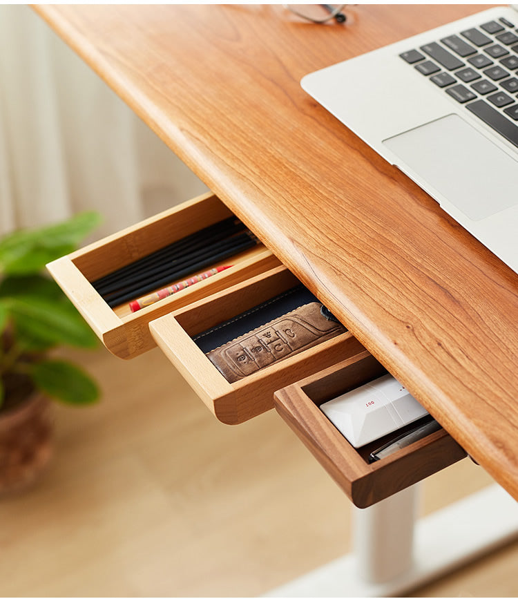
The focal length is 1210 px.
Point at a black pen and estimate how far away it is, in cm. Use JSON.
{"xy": [404, 440], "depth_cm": 90.2}
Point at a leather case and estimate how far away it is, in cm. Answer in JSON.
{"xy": [275, 341], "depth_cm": 95.6}
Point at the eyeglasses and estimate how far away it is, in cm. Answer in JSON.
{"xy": [318, 12], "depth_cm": 115.6}
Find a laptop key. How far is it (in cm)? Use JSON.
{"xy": [442, 56], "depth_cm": 105.7}
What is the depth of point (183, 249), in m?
1.083
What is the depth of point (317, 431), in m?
0.872
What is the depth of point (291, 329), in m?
0.961
